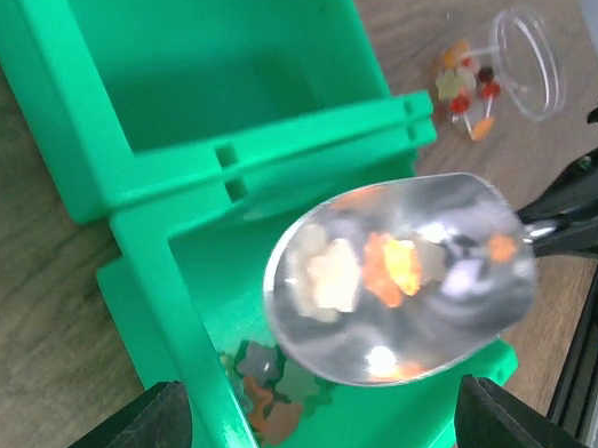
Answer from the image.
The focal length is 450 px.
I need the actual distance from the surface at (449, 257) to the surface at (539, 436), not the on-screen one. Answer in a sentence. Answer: Measured point to point, the surface at (449, 257) and the surface at (539, 436) are 99 millimetres apart.
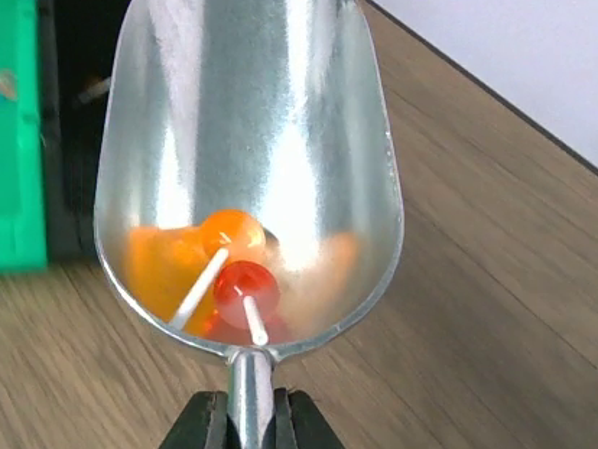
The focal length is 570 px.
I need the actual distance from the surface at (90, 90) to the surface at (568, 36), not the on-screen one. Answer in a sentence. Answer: Measured point to point, the surface at (90, 90) and the surface at (568, 36) are 386 millimetres apart.
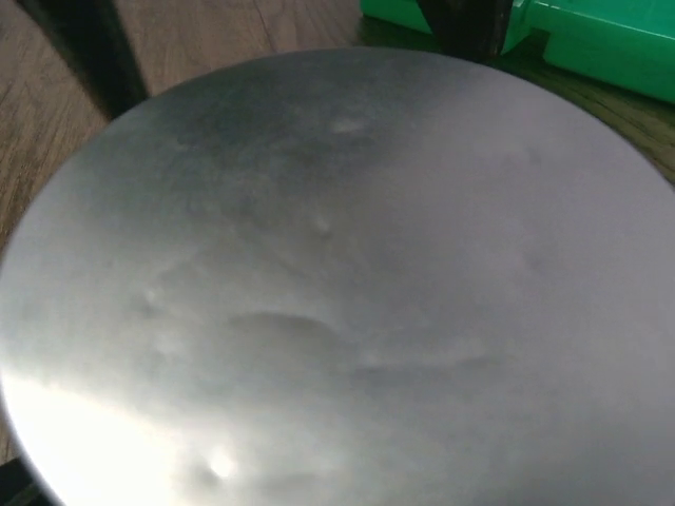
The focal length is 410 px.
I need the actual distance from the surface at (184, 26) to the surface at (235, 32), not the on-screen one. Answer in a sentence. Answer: Measured point to point, the surface at (184, 26) and the surface at (235, 32) are 35 millimetres apart.
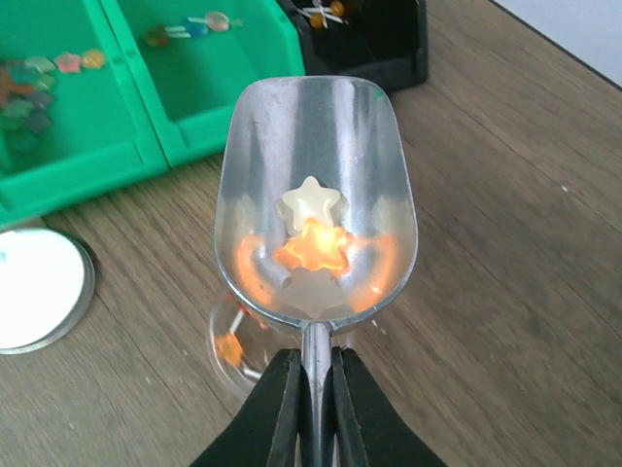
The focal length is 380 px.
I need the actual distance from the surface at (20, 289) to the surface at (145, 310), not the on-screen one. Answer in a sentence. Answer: Measured point to point, the surface at (20, 289) and the surface at (145, 310) are 80 millimetres apart.
